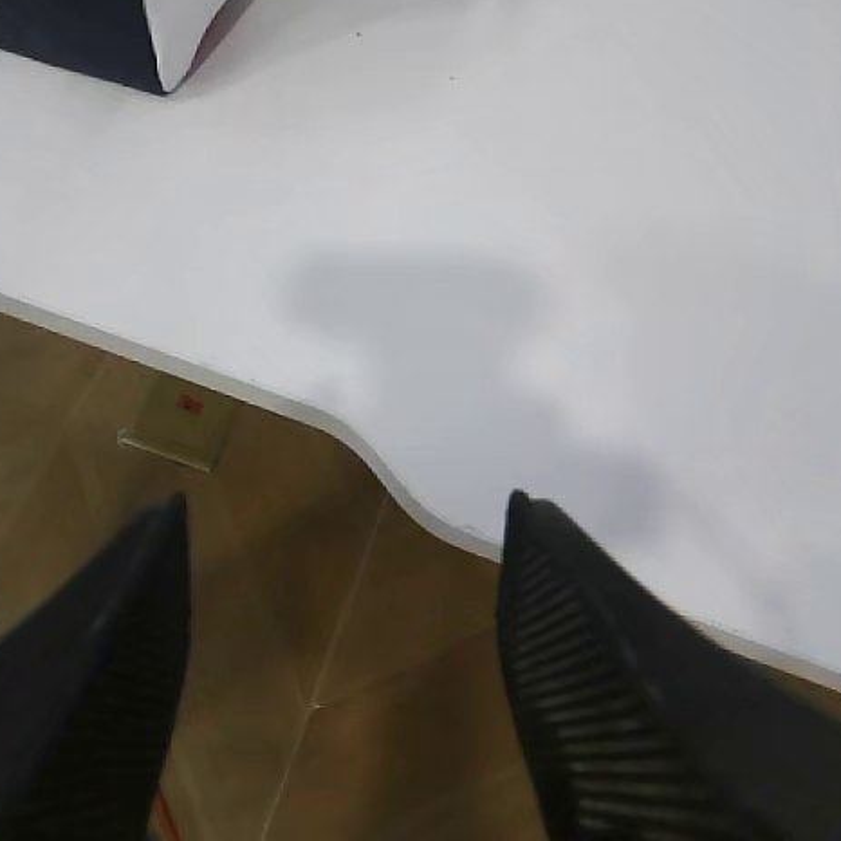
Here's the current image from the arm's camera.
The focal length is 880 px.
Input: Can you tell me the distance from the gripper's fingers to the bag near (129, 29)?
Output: 30cm away.
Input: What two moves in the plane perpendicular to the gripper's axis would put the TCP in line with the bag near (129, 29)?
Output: You'd move 8cm left and 5cm up.
